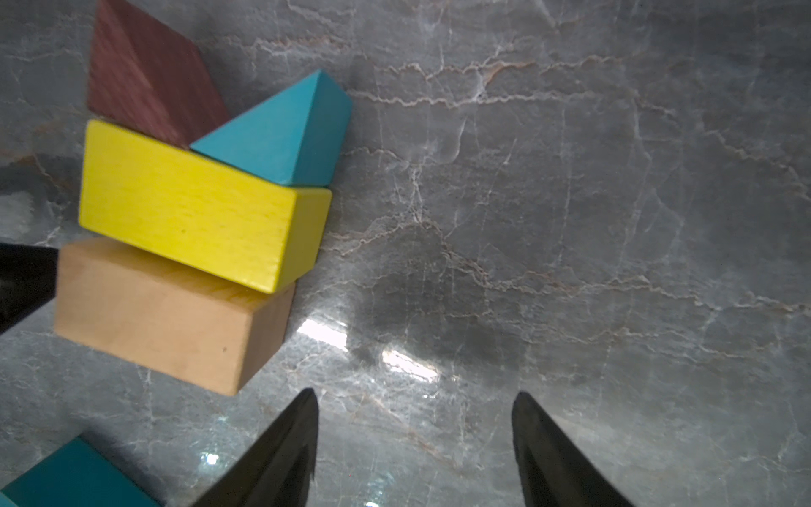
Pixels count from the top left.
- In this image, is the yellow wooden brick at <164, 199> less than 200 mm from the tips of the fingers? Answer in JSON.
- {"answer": true}
